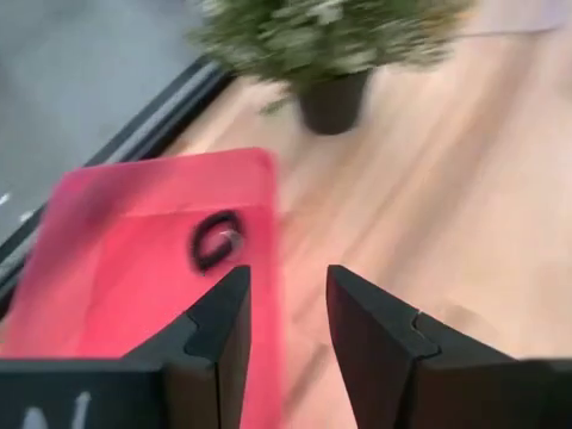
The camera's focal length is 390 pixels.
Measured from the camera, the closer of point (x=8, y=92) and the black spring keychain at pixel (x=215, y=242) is the black spring keychain at pixel (x=215, y=242).
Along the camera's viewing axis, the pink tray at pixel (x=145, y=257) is thirty-four centimetres out.
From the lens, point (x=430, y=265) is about thirty-one centimetres away.
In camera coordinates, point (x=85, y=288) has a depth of thirty-three centimetres.
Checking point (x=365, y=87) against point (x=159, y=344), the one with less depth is point (x=159, y=344).
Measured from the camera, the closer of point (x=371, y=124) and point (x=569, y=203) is point (x=569, y=203).
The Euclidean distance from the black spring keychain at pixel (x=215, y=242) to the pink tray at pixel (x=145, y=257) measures six centimetres.
